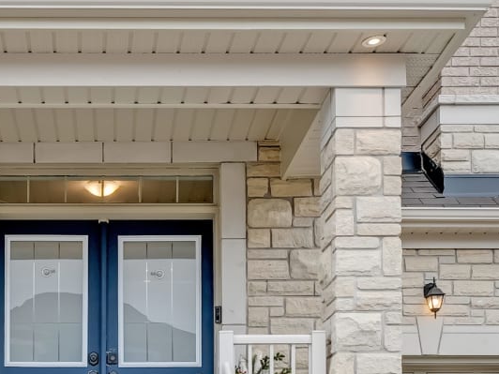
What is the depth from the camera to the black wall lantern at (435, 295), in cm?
693.8
